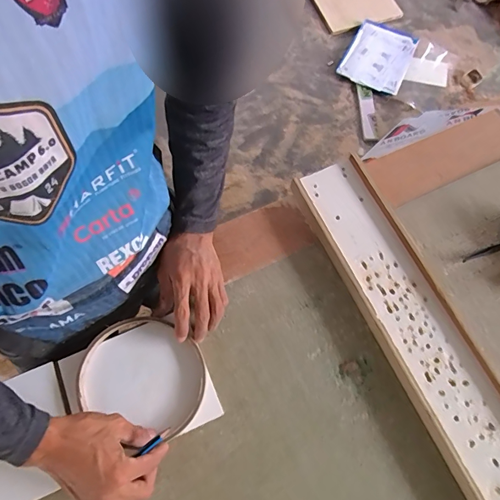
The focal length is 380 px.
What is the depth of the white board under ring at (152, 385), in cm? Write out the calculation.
Opposite edges: (75, 406), (201, 352)
Real size ≈ 18.0 cm
Size in pixels = √((201 − 75)² + (406 − 352)²) = 137 px
Depth = focal length × real size / size in pixels = 380 × 18.0 / 137 = 49.9 cm
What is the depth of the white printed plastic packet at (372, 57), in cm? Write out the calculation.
Opposite edges: (348, 47), (406, 72)
Real size ≈ 28.4 cm
Size in pixels = √((406 − 348)² + (72 − 47)²) = 63 px
Depth = focal length × real size / size in pixels = 380 × 28.4 / 63 = 171.3 cm
